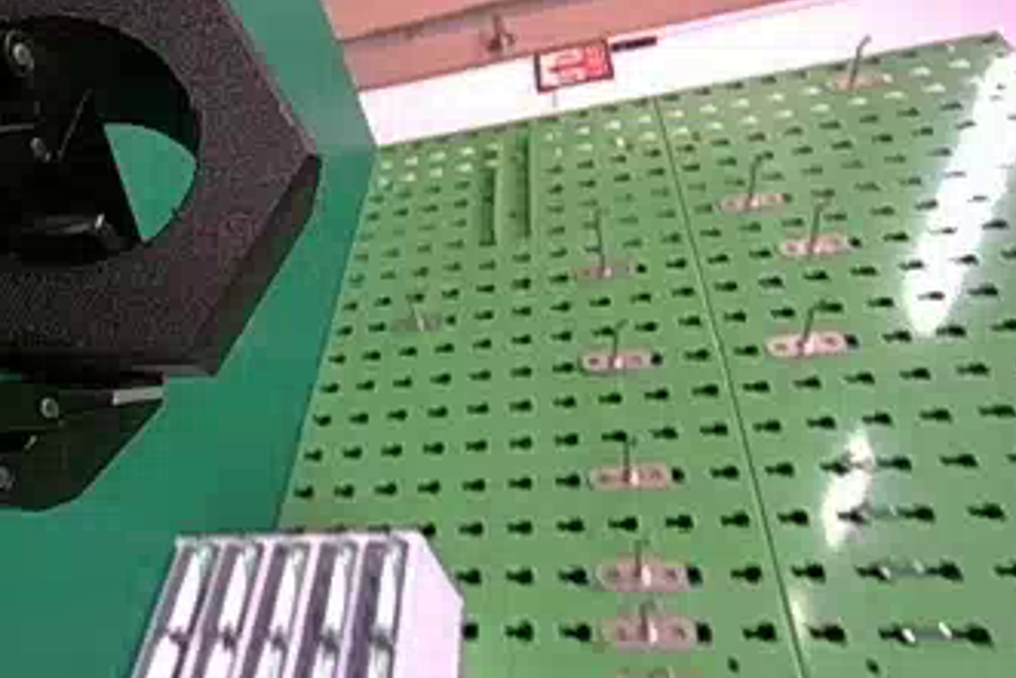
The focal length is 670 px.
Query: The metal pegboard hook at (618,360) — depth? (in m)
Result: 0.763 meters
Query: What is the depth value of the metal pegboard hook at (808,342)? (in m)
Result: 0.714 meters
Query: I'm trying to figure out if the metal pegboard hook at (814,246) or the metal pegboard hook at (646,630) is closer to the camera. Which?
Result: the metal pegboard hook at (646,630)
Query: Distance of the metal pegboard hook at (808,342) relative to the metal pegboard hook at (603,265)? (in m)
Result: 0.256 meters
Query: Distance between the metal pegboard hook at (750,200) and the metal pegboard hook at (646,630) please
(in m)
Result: 0.588 meters
